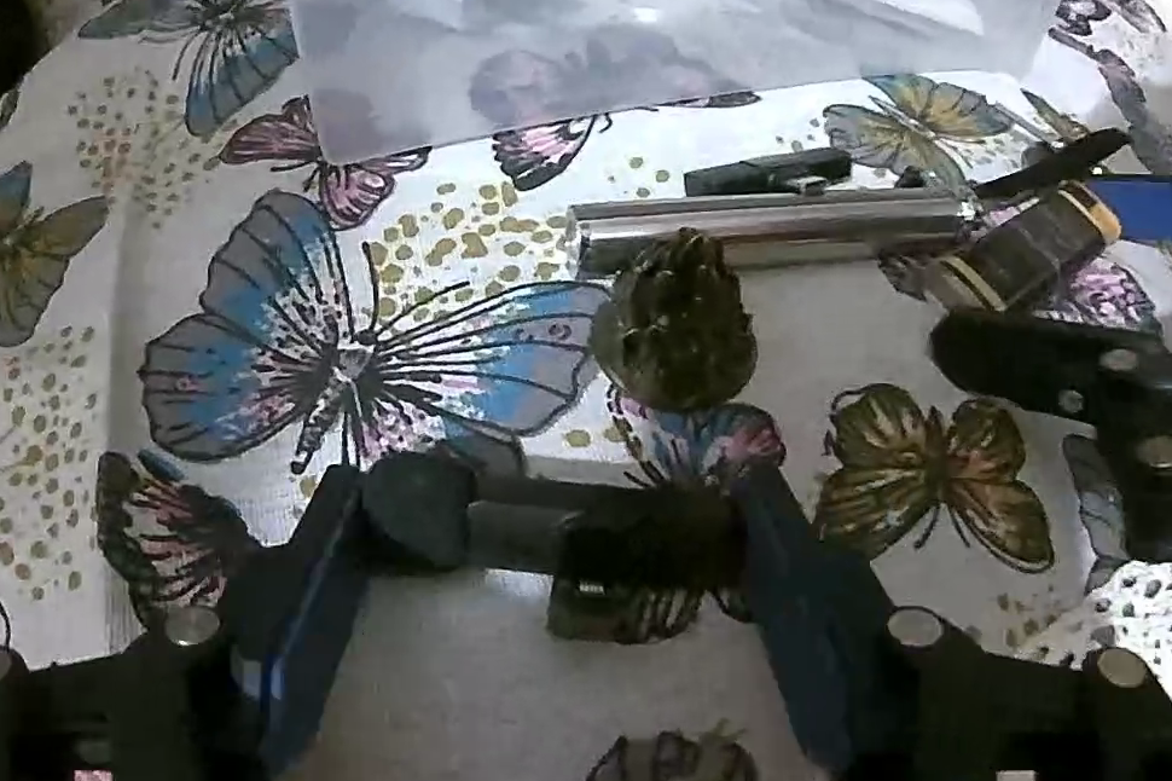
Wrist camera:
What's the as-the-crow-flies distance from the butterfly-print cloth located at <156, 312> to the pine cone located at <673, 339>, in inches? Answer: They're about 4.2 in apart.
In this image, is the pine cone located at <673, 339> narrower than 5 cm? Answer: yes
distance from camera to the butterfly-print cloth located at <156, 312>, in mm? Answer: The depth is 143 mm.
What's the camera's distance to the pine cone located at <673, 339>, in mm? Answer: Its depth is about 135 mm.
